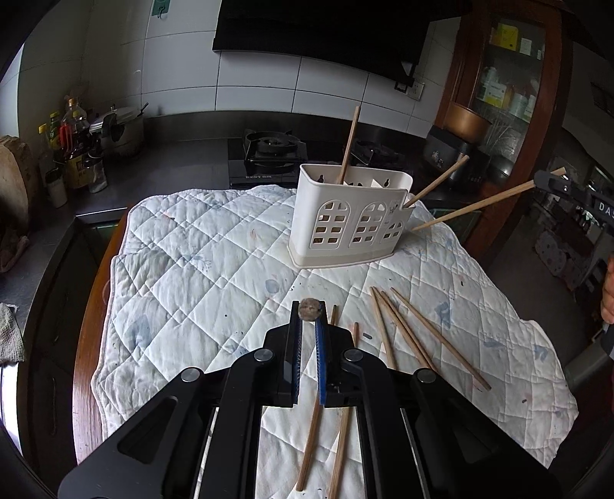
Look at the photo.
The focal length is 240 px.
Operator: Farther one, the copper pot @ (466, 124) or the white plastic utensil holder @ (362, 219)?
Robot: The copper pot
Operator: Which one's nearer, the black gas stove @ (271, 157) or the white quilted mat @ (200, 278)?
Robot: The white quilted mat
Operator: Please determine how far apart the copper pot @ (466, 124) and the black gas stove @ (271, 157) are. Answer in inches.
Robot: 33 inches
